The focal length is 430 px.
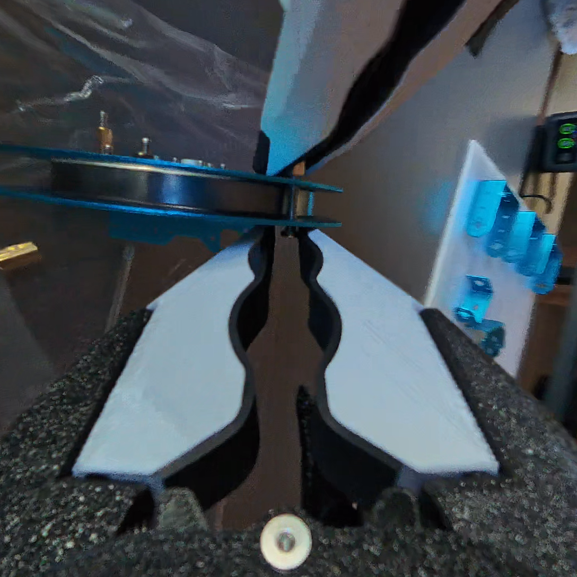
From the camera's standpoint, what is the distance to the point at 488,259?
48.5cm

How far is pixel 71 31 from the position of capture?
0.586 feet

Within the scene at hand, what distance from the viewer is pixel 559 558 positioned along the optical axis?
0.06 m

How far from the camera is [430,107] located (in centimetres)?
36.9

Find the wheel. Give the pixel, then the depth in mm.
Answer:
(139, 186), 112 mm

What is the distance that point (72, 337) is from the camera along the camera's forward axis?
7.82 inches

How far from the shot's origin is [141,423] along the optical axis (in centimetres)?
7.1

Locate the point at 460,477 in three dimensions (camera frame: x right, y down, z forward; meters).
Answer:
(0.025, 0.027, 0.064)

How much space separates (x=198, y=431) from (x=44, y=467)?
0.02 meters

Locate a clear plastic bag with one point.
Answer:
[29,46]

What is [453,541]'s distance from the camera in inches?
2.08

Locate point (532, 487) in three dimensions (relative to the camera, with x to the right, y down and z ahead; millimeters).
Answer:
(35, 28, 62)

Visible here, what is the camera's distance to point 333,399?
0.07 m

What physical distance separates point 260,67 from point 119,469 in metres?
0.24
